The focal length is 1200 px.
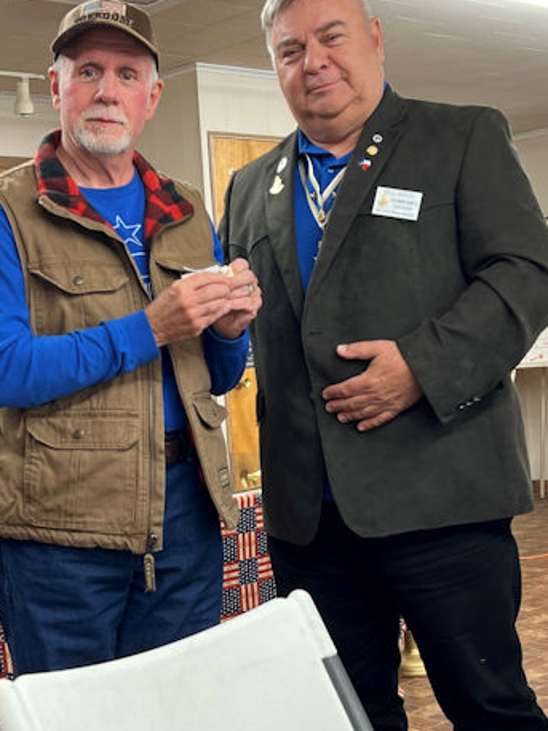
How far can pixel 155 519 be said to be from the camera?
1895mm

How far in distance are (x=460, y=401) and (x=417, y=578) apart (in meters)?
0.32

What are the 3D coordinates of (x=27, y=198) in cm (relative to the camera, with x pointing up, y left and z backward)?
(27, 40, -192)

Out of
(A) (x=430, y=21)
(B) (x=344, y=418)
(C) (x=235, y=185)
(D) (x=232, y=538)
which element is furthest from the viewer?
(A) (x=430, y=21)

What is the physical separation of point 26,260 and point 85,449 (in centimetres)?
31

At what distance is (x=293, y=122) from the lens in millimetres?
8255

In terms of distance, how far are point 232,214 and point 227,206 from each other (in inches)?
3.1

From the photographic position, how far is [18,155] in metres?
8.19

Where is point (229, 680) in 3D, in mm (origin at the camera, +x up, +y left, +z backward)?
(-366, 52, -1385)

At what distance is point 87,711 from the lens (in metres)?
1.24

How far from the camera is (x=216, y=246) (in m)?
2.16

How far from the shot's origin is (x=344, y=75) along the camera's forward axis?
2111mm

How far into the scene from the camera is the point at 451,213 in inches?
81.2

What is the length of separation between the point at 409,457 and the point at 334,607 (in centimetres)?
33

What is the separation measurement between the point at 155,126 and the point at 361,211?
6.13 metres

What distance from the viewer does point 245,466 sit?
158 inches

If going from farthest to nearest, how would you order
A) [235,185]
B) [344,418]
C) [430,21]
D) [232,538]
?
[430,21], [232,538], [235,185], [344,418]

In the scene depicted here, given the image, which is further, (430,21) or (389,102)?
(430,21)

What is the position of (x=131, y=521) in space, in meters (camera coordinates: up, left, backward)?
(-0.25, 0.22, -1.88)

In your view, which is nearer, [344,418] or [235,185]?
[344,418]

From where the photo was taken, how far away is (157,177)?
6.84ft

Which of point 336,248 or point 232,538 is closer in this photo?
point 336,248

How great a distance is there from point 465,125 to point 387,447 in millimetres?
579
